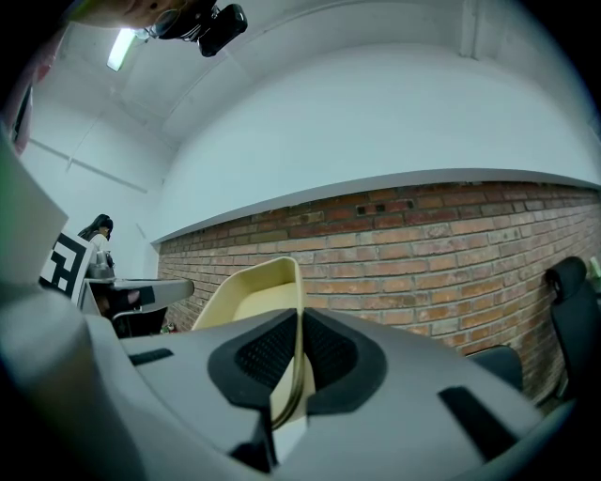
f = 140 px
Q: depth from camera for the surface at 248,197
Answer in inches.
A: About 23.2in from the camera.
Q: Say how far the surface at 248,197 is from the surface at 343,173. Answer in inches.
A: Around 15.9in.
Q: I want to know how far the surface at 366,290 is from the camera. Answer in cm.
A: Maybe 45.3cm.
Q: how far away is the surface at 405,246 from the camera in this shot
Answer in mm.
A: The depth is 430mm.
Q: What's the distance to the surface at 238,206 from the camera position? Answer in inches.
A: Approximately 23.9in.
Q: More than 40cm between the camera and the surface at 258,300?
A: no
